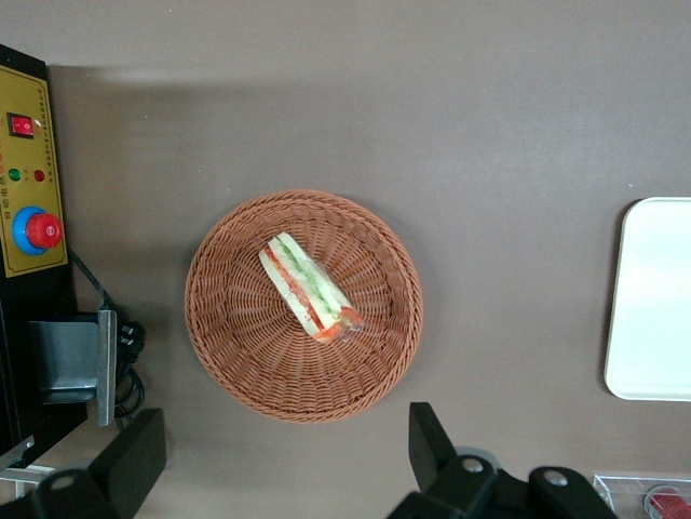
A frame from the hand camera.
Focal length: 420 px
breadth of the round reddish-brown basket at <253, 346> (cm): 28.8
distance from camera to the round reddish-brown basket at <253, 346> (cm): 56.6
